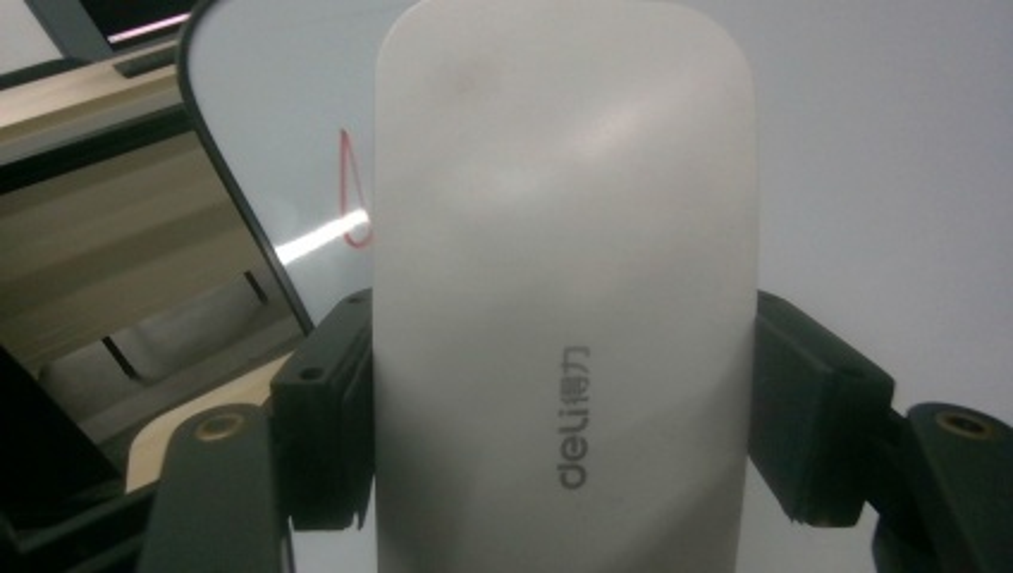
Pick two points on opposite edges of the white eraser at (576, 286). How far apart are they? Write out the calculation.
Physical span ≈ 6.0 cm
Edge pixels: (376, 286), (756, 286)
Apparent span = 756 − 376 = 380 px
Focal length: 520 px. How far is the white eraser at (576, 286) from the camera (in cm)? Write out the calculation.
Distance from the camera = focal length × physical span ÷ apparent span = 520 × 6.0 ÷ 380 = 8.2 cm
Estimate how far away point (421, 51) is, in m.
0.078
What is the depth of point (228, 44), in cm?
15.1
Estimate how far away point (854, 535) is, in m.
0.185
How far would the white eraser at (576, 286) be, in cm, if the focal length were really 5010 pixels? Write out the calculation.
Distance from the camera = focal length × physical span ÷ apparent span = 5010 × 6.0 ÷ 380 = 79.1 cm
